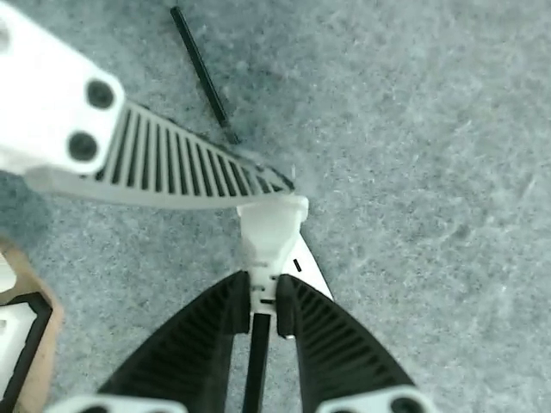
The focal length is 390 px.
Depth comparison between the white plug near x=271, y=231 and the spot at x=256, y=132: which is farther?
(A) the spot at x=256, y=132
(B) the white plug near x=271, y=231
A
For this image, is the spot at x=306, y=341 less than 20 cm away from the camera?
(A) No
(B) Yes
B
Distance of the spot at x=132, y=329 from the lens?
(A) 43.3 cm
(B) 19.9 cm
B
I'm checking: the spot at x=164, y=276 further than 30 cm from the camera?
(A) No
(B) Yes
A
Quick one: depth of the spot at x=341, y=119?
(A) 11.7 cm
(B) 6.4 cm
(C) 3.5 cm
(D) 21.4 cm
D
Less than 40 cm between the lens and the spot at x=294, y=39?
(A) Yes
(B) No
A
